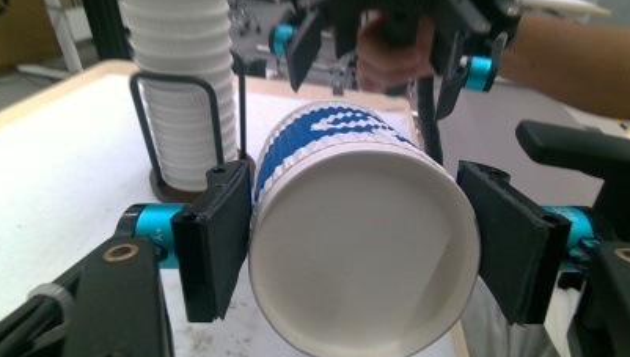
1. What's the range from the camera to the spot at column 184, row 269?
7.4 cm.
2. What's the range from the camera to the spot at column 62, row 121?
43.9 cm.
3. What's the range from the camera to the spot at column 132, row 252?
6.5 cm.
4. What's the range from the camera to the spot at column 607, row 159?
35.7 cm.
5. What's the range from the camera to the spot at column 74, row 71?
198.5 cm.
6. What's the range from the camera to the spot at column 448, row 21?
18.1 cm.
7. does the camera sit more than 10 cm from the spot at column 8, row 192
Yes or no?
Yes.
